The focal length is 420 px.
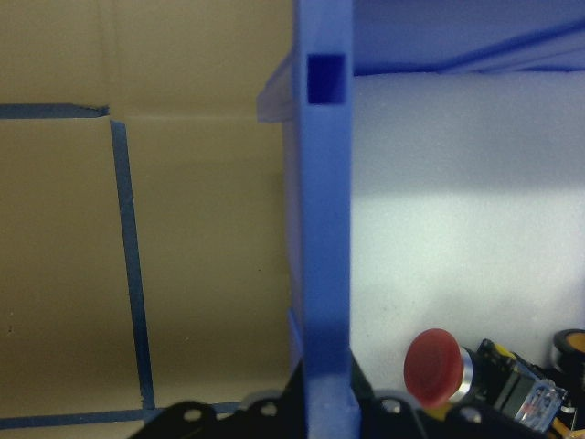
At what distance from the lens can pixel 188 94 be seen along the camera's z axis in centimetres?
29.6

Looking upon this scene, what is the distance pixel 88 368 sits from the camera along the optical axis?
0.331 m

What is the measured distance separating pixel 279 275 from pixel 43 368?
196mm

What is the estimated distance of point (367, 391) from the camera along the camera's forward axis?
0.405 feet

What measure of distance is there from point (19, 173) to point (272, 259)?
0.190 m

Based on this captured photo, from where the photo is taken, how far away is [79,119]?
0.292 m

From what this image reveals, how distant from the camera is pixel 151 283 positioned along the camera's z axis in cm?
32.3

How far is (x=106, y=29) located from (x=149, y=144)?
0.261 feet

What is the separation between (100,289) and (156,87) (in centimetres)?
15.6

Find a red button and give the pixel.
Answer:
(438, 365)

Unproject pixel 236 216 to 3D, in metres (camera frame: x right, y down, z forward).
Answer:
(-0.045, -0.002, 0.319)

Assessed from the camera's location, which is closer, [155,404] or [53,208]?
[53,208]

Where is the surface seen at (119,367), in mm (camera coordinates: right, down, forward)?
(-140, 117, 334)

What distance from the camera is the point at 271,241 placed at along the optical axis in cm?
32.6

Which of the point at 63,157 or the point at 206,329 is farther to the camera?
the point at 206,329

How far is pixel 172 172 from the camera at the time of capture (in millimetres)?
307

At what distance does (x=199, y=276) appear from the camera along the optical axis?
1.068 feet
